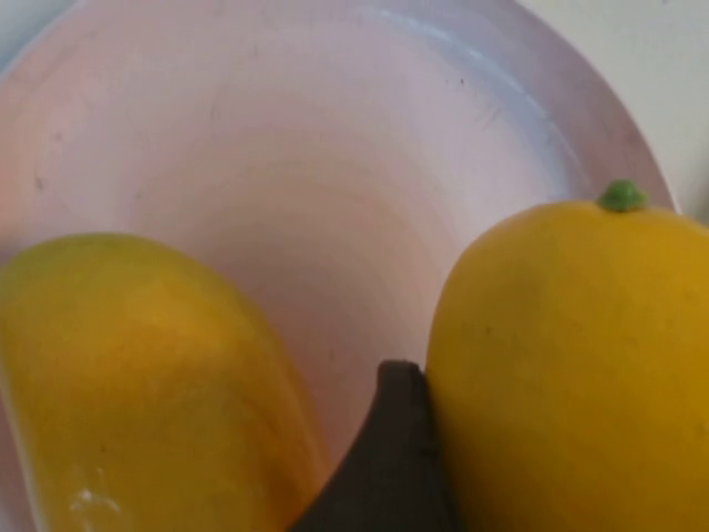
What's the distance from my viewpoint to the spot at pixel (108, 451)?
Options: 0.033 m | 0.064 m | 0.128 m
0.128 m
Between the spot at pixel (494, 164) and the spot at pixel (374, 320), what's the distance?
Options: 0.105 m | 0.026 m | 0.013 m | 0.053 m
0.053 m
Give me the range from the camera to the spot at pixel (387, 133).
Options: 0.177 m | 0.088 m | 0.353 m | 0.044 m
0.177 m
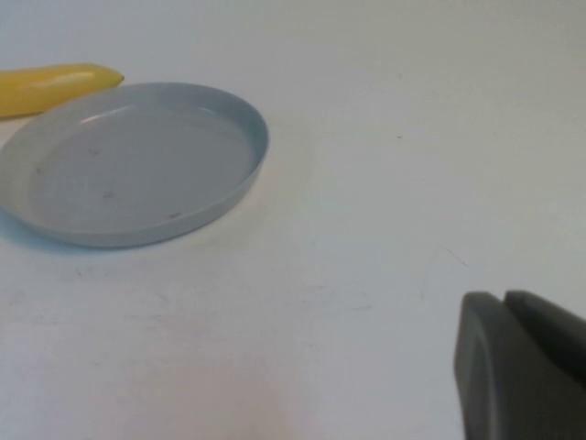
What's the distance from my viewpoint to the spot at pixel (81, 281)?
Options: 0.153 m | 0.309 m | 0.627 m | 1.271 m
0.309 m
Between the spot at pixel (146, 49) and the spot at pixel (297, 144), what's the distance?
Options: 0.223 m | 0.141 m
0.223 m
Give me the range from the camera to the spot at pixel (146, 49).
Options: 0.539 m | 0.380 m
0.539 m
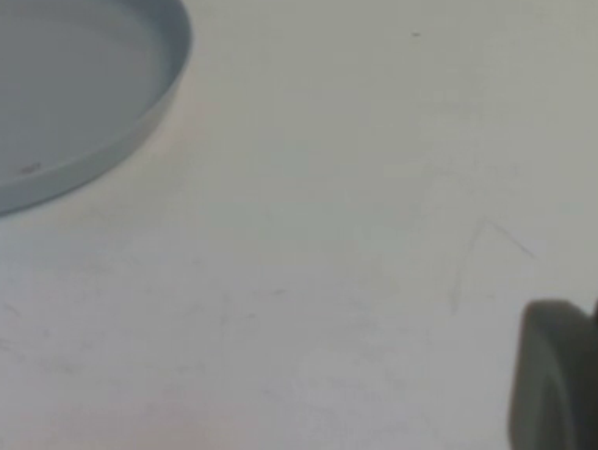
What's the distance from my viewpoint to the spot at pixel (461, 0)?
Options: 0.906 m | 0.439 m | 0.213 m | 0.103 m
0.439 m
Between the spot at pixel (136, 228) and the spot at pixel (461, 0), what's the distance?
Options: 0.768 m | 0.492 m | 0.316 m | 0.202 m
0.202 m
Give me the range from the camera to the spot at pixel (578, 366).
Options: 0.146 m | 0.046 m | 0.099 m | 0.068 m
0.099 m
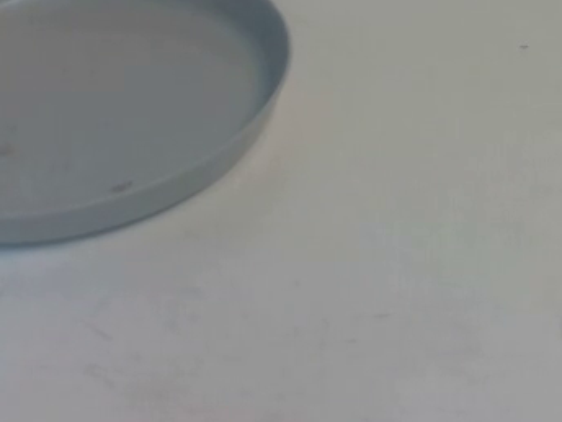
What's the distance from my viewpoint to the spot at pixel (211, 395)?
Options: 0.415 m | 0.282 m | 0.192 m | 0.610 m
0.282 m
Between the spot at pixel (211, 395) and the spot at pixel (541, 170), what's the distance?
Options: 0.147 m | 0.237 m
0.147 m
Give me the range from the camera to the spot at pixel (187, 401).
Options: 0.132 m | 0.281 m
0.281 m
